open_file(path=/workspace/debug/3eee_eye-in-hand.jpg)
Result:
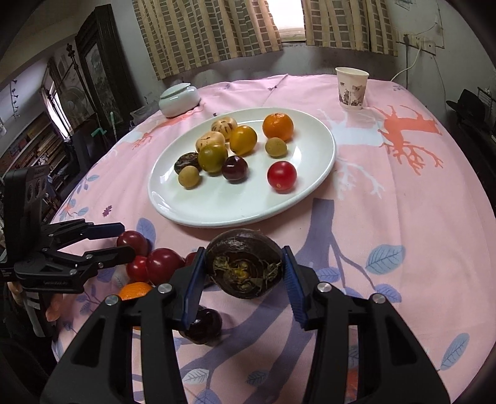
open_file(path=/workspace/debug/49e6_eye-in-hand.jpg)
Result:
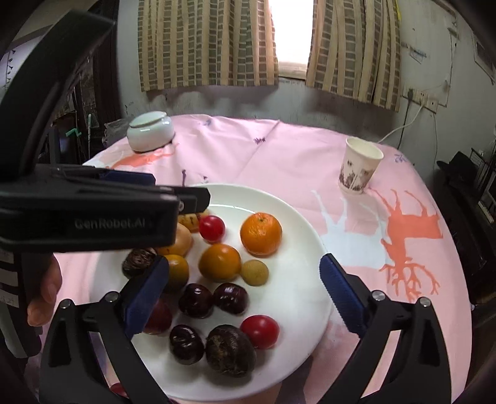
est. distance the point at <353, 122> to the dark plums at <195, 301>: 104.4 cm
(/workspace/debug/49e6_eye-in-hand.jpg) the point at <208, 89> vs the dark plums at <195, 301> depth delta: 83.6 cm
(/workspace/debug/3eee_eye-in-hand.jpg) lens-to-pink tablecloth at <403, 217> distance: 14.4 cm
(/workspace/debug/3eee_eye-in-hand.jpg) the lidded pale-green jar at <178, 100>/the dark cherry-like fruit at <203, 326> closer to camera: the dark cherry-like fruit
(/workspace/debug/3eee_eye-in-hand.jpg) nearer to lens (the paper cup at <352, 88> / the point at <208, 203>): the point at <208, 203>
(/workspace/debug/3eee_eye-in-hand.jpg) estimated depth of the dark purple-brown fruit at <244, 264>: 9.8 cm
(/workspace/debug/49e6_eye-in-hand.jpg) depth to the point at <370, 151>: 27.3 cm
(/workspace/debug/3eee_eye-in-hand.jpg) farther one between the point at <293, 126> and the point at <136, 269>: the point at <293, 126>
